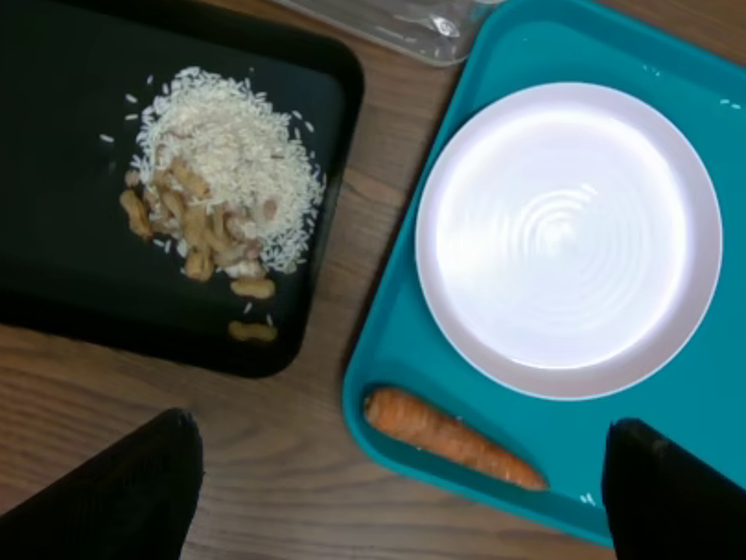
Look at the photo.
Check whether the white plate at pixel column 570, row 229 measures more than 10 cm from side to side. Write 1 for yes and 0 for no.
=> 1
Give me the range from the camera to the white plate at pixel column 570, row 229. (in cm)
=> Depth: 37.0 cm.
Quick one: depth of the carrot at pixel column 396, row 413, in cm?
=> Maybe 33.6 cm.
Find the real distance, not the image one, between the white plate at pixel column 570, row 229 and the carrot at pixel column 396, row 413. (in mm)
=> I get 152 mm.
